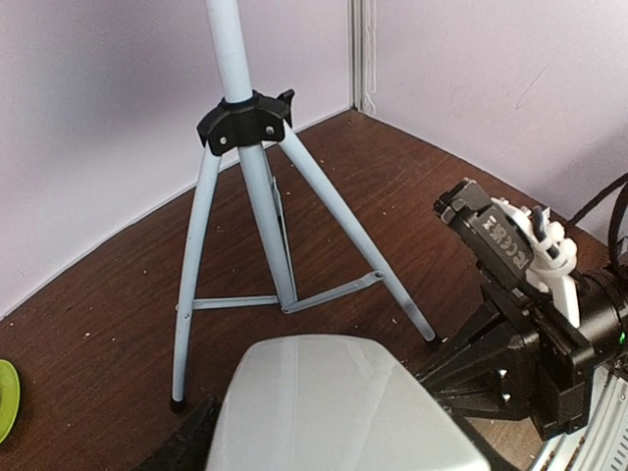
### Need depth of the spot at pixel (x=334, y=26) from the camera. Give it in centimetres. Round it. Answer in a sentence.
The spot at pixel (x=334, y=26) lies at roughly 65 cm from the camera.

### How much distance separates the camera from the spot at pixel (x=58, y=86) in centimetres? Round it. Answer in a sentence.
The estimated depth of the spot at pixel (x=58, y=86) from the camera is 36 cm.

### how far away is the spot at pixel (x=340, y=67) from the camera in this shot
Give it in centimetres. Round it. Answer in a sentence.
The range from the camera to the spot at pixel (x=340, y=67) is 73 cm.

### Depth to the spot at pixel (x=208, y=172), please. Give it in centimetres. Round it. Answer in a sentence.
The spot at pixel (x=208, y=172) has a depth from the camera of 21 cm.

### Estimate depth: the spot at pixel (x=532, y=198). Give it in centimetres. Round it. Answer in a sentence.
The scene depth at the spot at pixel (x=532, y=198) is 55 cm.

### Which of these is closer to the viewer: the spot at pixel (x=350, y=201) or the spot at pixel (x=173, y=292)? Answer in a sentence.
Of the spot at pixel (x=350, y=201) and the spot at pixel (x=173, y=292), the camera is closer to the spot at pixel (x=173, y=292).

